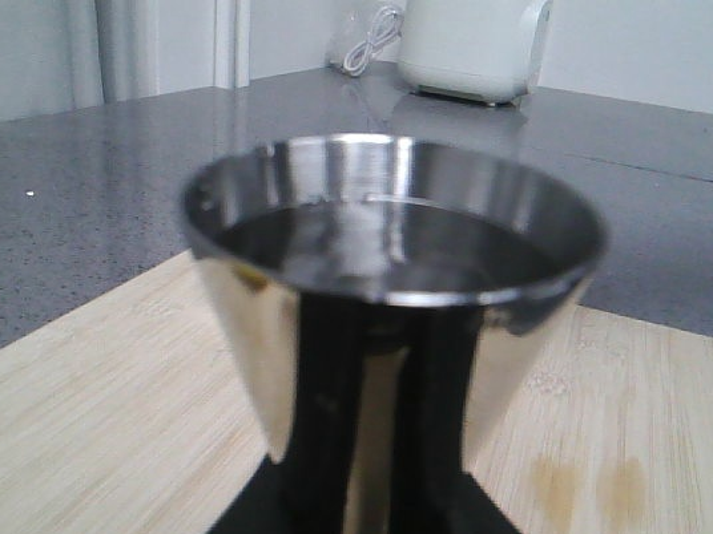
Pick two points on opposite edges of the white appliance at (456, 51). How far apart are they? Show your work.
Real size ≈ 20.9 cm
Endpoints: (401, 51), (542, 51)
Size in the image = 542 - 401 = 141 px
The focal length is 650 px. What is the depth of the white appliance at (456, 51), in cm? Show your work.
Distance from the camera = focal length · real size / size in the image = 650 · 20.9 / 141 = 96.3 cm
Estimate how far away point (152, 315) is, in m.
0.274
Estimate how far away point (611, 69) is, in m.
1.206
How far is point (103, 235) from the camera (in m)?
0.391
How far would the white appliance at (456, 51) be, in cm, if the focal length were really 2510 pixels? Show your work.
Distance from the camera = focal length · real size / size in the image = 2510 · 20.9 / 141 = 372.0 cm
